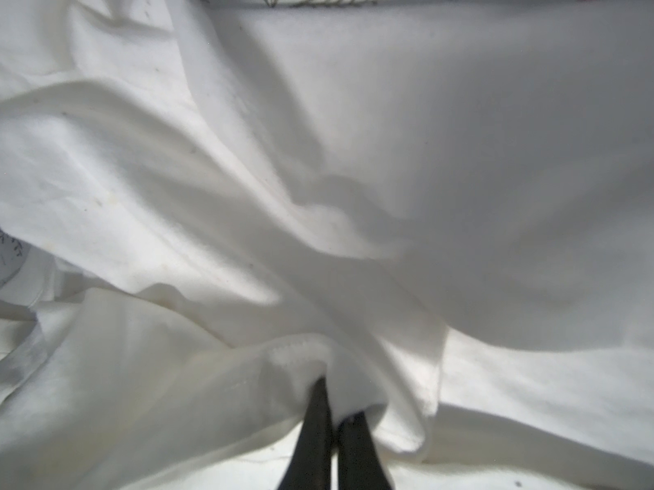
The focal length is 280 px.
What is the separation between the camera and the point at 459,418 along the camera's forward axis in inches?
4.67

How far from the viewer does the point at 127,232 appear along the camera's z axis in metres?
0.123

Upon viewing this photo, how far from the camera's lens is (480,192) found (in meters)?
0.104

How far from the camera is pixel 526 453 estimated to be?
112 mm

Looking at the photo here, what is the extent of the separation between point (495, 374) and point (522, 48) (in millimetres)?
117

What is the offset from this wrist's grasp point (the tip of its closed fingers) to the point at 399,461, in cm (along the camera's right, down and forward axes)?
(2.9, 4.0, 2.6)

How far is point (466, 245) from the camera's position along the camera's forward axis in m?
0.108

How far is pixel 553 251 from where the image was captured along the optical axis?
100 mm

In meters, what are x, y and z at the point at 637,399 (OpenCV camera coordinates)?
(0.115, 0.054, 0.099)

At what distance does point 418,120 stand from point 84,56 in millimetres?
143

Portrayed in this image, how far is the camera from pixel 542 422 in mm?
109

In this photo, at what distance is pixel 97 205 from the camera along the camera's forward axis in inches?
4.66

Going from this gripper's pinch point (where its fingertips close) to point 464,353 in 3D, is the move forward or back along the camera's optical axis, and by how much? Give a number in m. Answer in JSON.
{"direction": "forward", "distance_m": 0.019}

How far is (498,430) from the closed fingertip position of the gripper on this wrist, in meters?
0.076

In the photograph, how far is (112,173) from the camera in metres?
0.112

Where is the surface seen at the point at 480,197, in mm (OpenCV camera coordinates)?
(60, -17, 104)

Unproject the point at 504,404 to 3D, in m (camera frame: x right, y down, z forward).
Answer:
(0.074, 0.062, 0.112)

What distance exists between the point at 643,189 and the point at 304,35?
0.137 meters

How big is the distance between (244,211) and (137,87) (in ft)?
0.232

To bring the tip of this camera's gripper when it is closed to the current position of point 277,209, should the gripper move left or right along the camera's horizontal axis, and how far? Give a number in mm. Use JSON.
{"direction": "left", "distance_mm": 22}

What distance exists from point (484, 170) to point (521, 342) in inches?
2.57

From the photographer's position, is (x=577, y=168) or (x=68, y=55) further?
(x=68, y=55)

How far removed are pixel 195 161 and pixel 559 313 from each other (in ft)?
0.509
